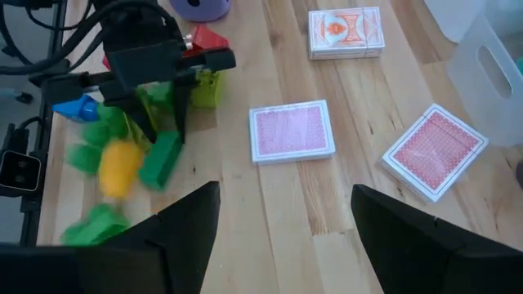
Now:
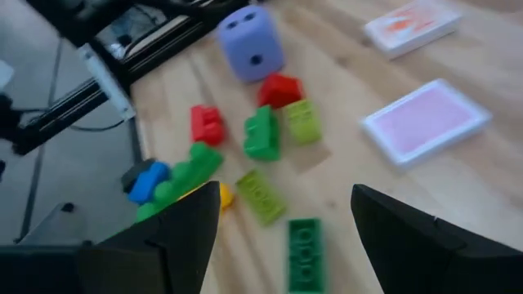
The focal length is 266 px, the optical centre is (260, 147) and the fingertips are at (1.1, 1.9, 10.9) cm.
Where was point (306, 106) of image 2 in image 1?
[216, 76]
